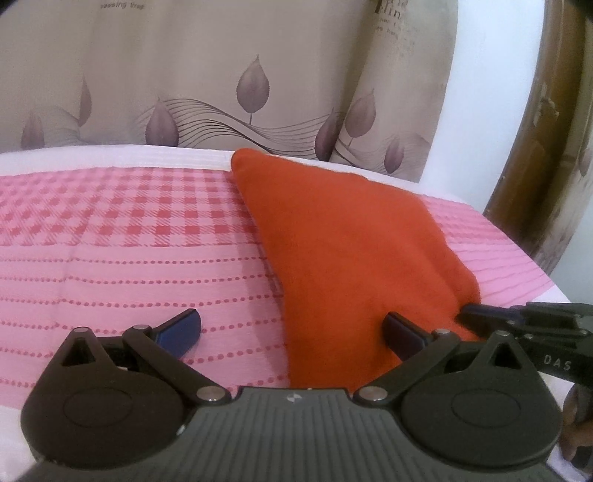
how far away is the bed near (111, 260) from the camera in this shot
16.8 cm
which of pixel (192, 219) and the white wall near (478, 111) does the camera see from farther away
the white wall near (478, 111)
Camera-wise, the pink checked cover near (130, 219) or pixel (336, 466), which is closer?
pixel (336, 466)
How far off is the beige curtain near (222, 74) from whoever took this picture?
34.2 cm
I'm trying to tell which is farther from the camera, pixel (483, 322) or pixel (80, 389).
pixel (483, 322)
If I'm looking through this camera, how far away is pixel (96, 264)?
16.0 cm
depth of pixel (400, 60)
37.3 cm
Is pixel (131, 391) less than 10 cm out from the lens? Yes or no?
yes
